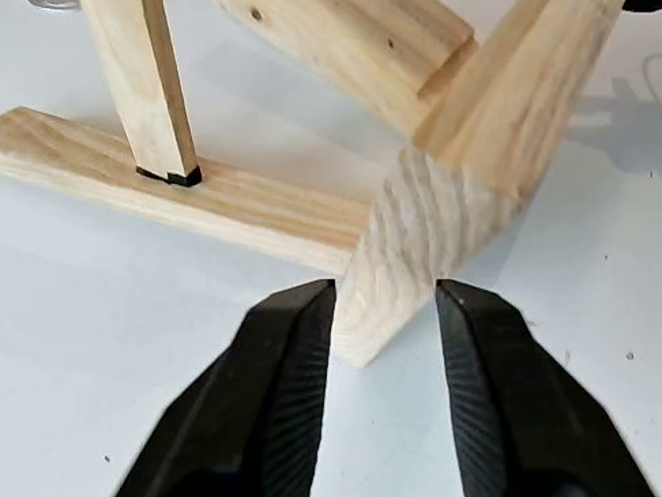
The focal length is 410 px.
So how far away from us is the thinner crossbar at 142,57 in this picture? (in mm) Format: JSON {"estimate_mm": 166}
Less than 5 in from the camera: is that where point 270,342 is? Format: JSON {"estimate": true}
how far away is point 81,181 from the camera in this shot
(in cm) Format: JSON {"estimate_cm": 21.7}
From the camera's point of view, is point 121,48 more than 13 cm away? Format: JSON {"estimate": true}
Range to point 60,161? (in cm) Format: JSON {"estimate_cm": 22.1}
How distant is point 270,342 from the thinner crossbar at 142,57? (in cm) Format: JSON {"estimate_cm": 14.2}
